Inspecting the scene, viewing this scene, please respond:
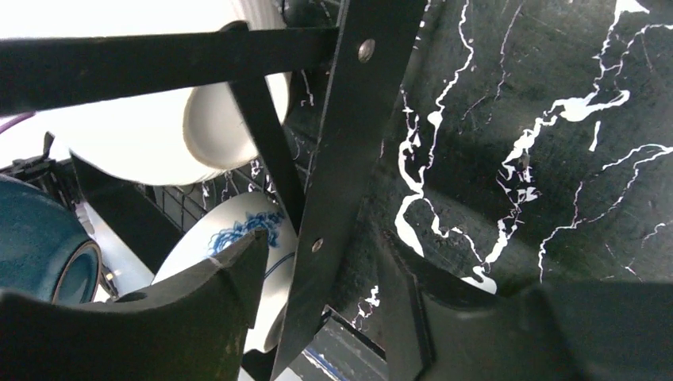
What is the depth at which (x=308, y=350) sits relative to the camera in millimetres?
326

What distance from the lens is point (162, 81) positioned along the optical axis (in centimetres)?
7.3

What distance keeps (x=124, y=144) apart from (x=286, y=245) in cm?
10.4

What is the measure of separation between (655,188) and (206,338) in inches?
6.04

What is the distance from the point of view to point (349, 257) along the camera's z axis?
24.0 cm

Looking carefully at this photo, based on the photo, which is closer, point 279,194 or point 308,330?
point 279,194

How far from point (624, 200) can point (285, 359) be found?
205 millimetres

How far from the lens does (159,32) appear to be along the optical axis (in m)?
0.098

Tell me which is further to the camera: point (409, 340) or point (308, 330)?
point (308, 330)

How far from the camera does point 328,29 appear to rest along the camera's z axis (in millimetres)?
105

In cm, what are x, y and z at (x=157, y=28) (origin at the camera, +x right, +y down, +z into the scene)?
(-5.1, -4.7, 9.8)

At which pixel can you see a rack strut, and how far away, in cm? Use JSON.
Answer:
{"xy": [341, 159], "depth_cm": 14.3}

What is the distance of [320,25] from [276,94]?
2.33 inches

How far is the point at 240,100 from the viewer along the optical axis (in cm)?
9.5

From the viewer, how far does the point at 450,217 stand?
179mm

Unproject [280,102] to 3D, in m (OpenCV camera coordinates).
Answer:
(-0.026, -0.042, 0.158)

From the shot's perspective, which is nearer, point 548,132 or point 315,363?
point 548,132

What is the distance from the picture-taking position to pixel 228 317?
0.285ft
